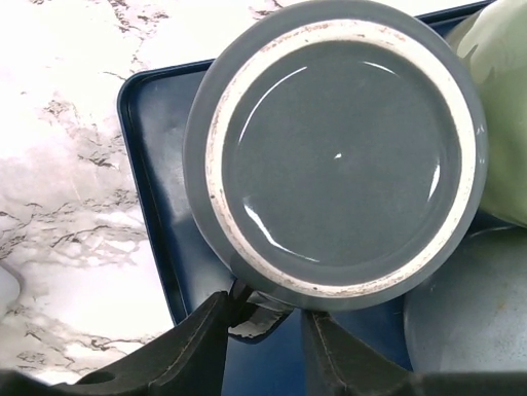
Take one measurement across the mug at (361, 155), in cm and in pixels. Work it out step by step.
Physical size: about 7.9 cm
Opposite edges: (183, 155), (486, 155)
Apparent size = 486 - 183 = 303 px
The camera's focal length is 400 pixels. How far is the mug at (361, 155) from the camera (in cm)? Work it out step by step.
Distance from the camera = focal length * physical size / apparent size = 400 * 7.9 / 303 = 10.4 cm
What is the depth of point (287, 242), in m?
0.109
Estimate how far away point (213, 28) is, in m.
0.173
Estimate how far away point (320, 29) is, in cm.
9.5
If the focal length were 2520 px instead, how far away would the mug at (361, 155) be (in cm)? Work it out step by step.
Distance from the camera = focal length * physical size / apparent size = 2520 * 7.9 / 303 = 65.7 cm
